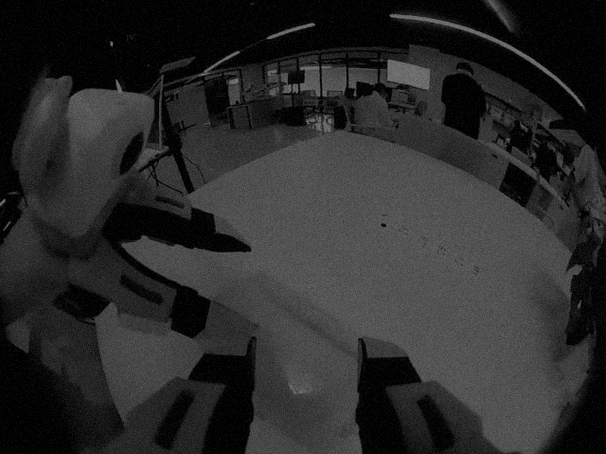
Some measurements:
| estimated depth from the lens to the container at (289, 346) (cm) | 21.9 |
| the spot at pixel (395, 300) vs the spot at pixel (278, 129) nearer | spot at pixel (395, 300) |
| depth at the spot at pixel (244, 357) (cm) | 7.8 |
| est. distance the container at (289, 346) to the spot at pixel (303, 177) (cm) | 43.4 |
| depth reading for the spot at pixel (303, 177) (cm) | 52.7 |
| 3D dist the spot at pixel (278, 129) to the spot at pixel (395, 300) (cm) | 471.3 |
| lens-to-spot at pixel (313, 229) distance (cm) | 36.8 |
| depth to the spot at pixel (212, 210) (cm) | 44.1 |
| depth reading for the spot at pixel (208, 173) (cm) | 250.1 |
